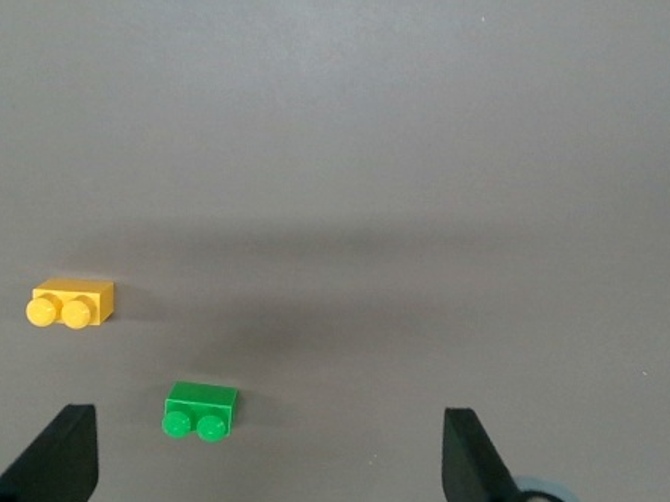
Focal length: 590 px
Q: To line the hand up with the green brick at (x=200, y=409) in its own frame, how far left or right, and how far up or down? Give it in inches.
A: 3.6 inches left / 6.5 inches down
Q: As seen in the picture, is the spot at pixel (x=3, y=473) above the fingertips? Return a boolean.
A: false
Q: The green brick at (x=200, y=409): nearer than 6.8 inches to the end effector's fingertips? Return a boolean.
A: false
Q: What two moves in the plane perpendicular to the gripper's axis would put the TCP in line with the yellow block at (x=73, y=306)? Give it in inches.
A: 8.0 inches left / 2.6 inches down
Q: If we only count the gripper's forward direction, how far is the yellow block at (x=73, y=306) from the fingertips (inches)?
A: 13.9 inches
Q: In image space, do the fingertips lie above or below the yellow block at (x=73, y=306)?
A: below
